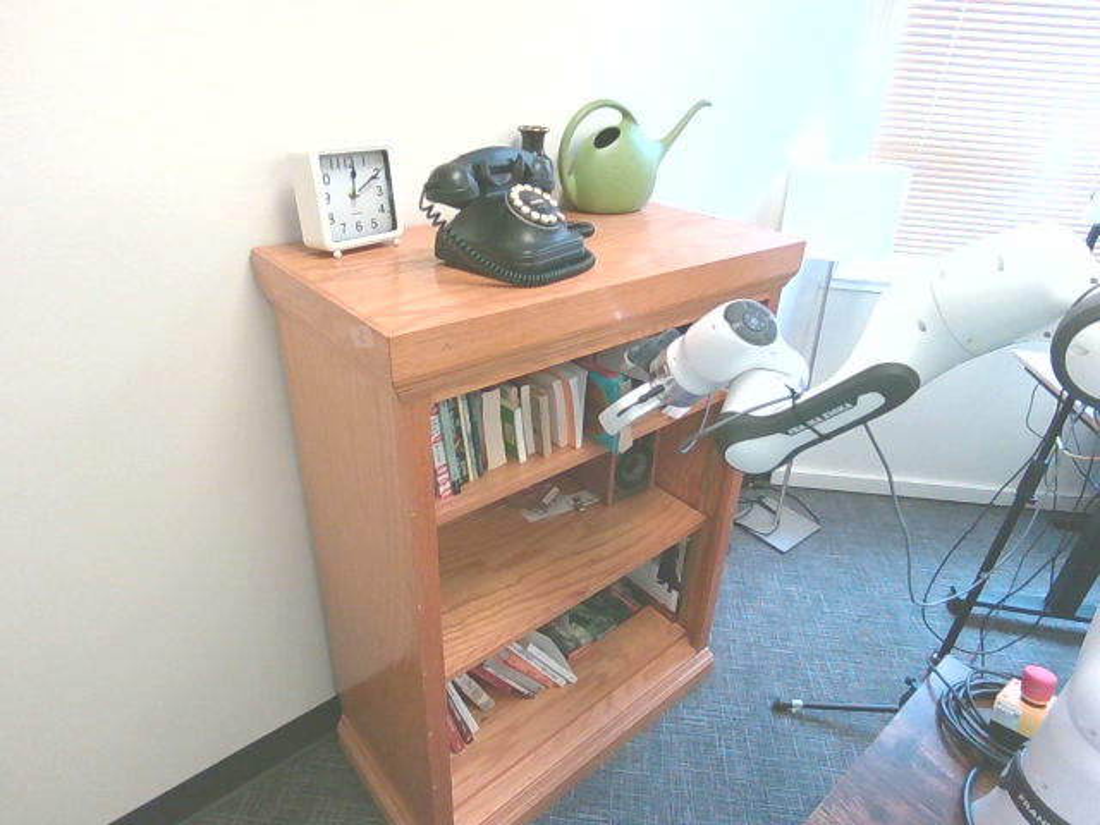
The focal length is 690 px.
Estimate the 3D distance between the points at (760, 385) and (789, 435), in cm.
8.5
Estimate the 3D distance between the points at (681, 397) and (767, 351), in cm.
14.2
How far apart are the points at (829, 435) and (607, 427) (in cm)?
30.4
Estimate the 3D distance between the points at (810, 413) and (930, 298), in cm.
16.6
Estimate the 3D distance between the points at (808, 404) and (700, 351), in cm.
15.6
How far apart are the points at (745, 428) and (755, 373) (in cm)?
9.0
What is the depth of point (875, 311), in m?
0.74
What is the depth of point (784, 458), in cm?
82.2
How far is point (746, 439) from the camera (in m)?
0.82
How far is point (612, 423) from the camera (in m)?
0.96
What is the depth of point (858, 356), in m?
0.73
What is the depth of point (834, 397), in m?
0.74
